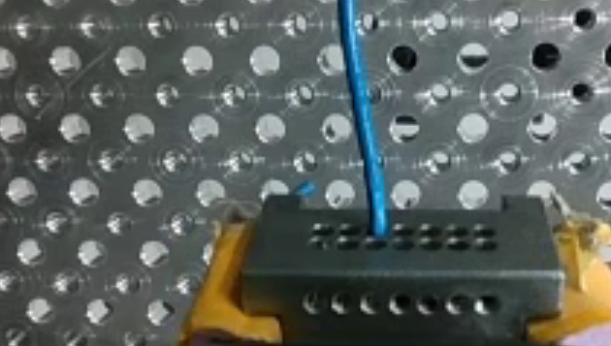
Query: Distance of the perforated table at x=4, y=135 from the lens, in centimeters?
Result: roughly 28.1 centimeters
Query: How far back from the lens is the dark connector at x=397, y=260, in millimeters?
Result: roughly 117 millimeters
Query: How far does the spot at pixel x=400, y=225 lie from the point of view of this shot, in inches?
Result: roughly 4.9 inches
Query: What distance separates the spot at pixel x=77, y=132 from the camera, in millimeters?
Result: roughly 276 millimeters
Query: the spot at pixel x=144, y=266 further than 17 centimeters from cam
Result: yes
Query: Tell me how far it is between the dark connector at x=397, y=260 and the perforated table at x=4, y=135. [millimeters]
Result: roughly 196 millimeters
